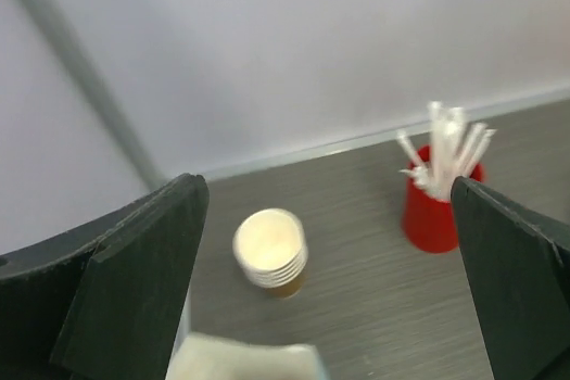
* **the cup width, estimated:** 0.090 metres
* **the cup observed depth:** 0.560 metres
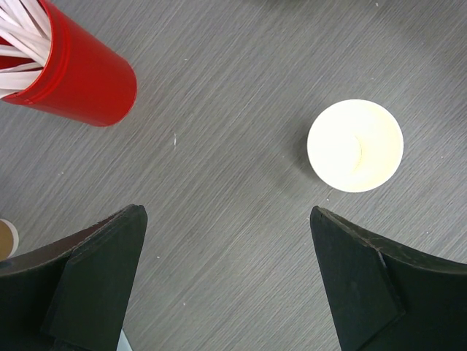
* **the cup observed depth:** 0.353 metres
